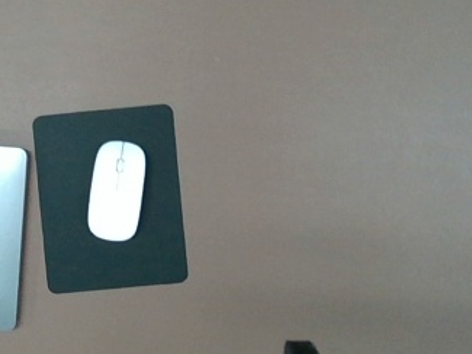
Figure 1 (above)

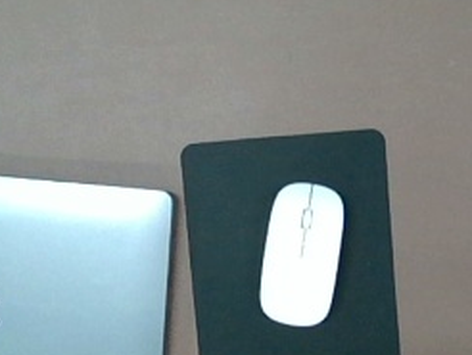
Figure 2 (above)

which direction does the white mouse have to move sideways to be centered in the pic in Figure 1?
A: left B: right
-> B
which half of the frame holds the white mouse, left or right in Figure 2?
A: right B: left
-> A
